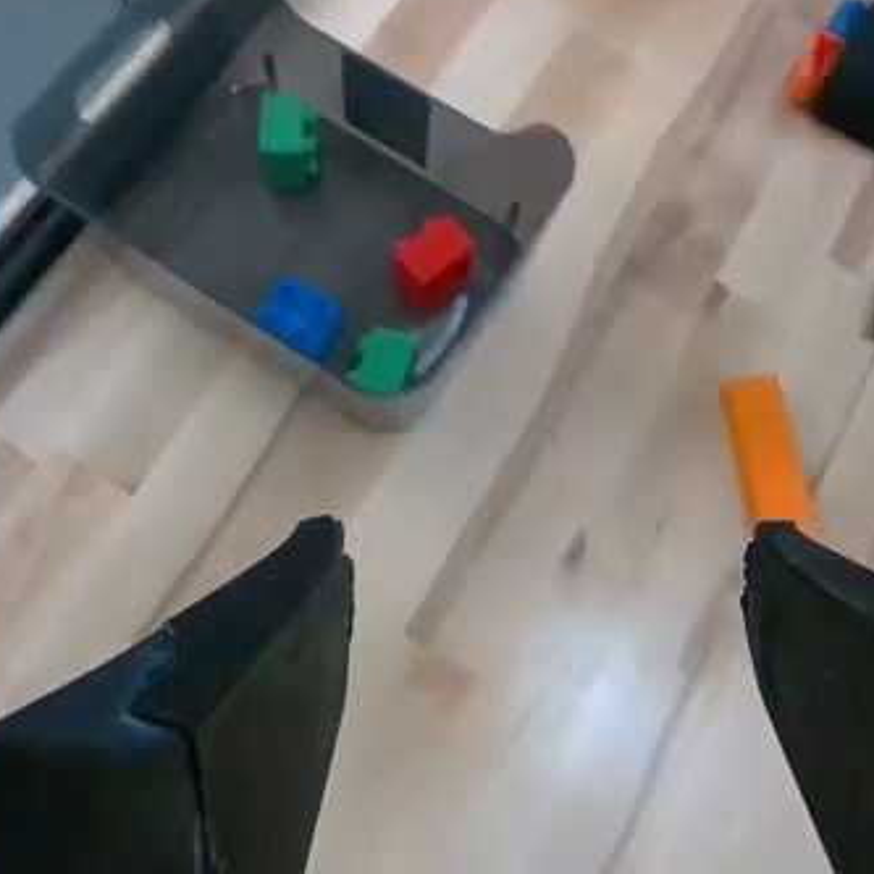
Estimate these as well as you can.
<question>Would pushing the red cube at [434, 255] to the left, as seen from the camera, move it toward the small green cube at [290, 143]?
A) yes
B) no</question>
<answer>A)</answer>
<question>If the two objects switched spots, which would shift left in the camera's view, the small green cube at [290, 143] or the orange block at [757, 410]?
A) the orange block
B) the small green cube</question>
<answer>A)</answer>
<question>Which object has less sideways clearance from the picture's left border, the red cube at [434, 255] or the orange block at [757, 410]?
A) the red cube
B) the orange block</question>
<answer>A)</answer>
